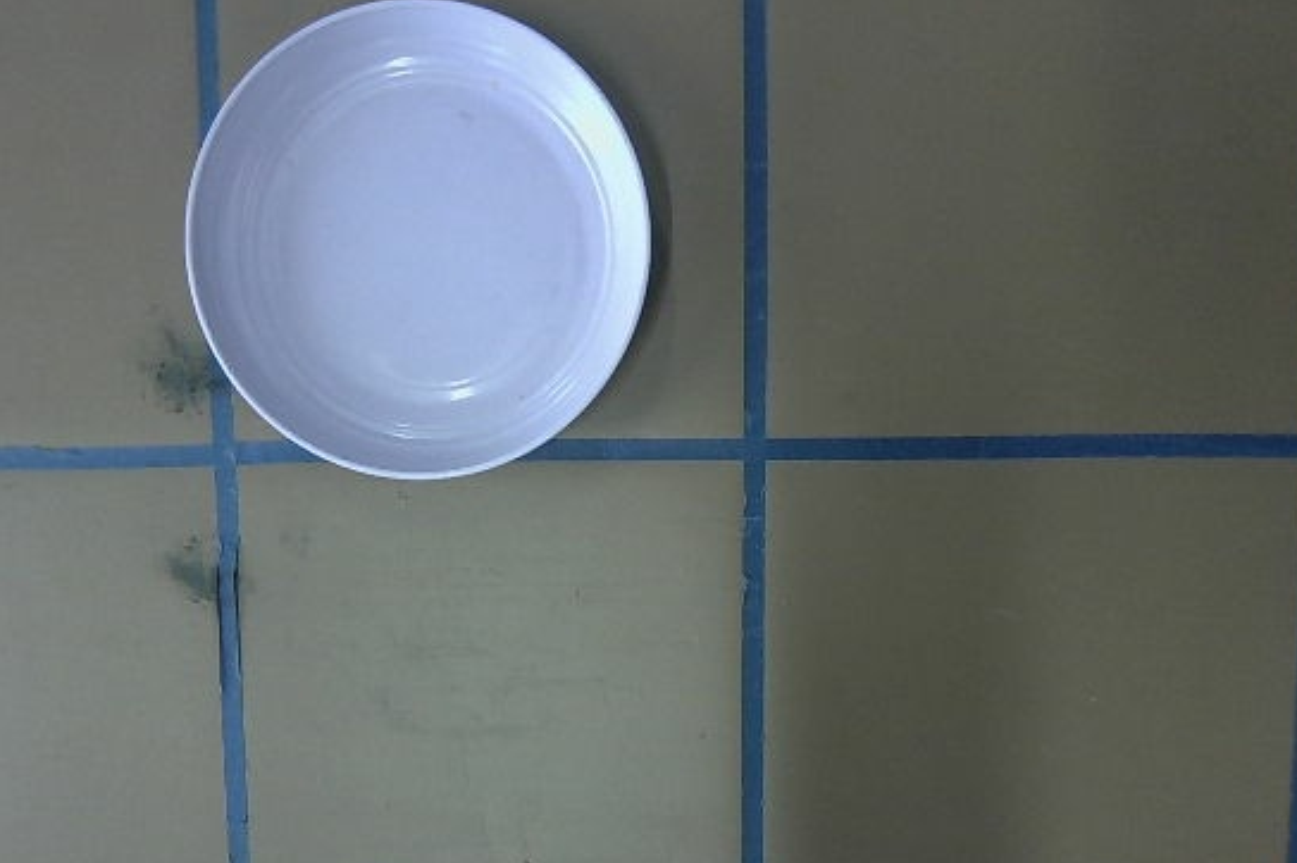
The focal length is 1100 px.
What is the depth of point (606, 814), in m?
0.51
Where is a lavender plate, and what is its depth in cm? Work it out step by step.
Location: (420, 237)
Endpoints: (187, 239), (649, 239)
Span in the image = 649 − 187 = 462 px
Real span ≈ 19.9 cm
Distance = focal length × real span / span in the image = 1100 × 19.9 / 462 = 47.4 cm
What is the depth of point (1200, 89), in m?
0.46
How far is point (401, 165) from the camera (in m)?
0.48
